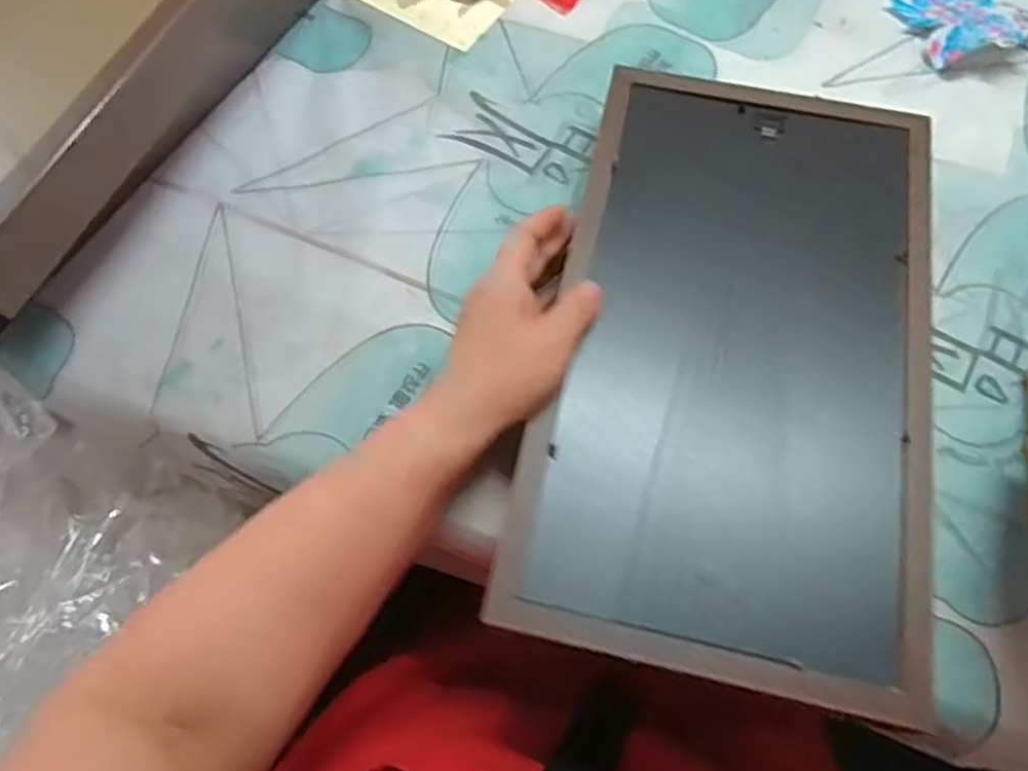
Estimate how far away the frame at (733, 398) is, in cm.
40.5
